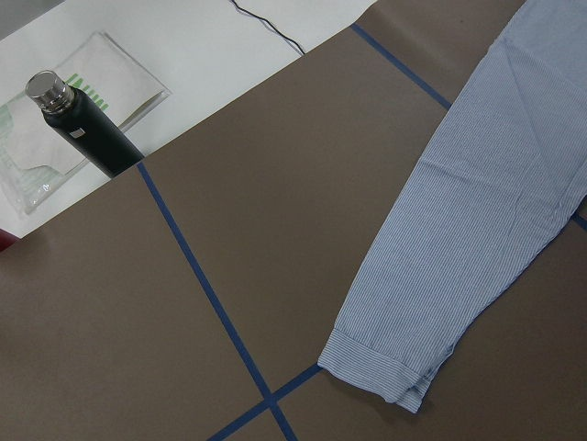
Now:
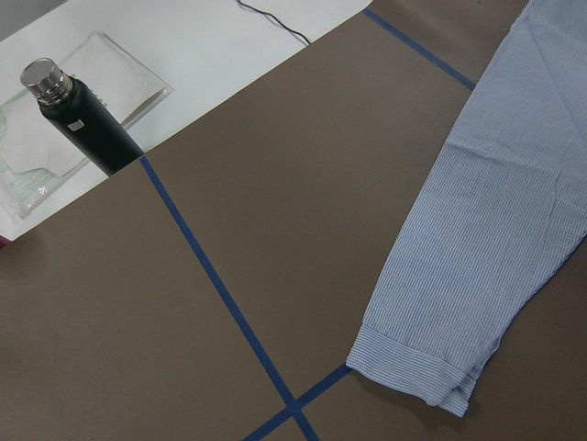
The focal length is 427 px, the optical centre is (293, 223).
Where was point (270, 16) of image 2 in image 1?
[265, 21]
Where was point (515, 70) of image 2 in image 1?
[488, 91]
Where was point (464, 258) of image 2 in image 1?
[428, 270]
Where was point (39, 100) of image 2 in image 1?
[43, 110]
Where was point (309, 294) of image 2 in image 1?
[288, 298]
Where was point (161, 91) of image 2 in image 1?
[160, 94]
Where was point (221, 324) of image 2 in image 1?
[208, 324]
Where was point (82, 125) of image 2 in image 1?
[83, 132]
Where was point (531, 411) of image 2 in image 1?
[477, 410]
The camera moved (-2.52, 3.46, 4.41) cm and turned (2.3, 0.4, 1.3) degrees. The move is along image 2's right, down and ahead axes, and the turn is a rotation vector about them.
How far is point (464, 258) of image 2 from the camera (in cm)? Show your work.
In image 1: (428, 270)
Lens distortion: small
Without the rotation = (428, 270) rotated by (-2.3, -0.4, -1.3) degrees = (427, 284)
Shift in x = 427 - 464 = -37 px
Pixels from centre = 427 - 293 = 134 px
Depth = (focal length * move right - pixels from centre * move ahead) / shift = (427 * (-2.52) - 134 * 4.41) / (-37) = (-1076.04 - 590.94) / (-37) = -1666.98 / (-37) = 45.1 cm
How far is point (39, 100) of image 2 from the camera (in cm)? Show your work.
In image 1: (43, 110)
Lens distortion: small
Without the rotation = (43, 110) rotated by (-2.3, -0.4, -1.3) degrees = (39, 133)
Shift in y = 133 - 100 = 33 px
Pixels from centre = 133 - 223 = -90 px
Depth = (focal length * move down - pixels from centre * move ahead) / shift = (427 * 3.46 - (-90) * 4.41) / 33 = (1477.42 - (-396.9)) / 33 = 1874.32 / 33 = 56.8 cm
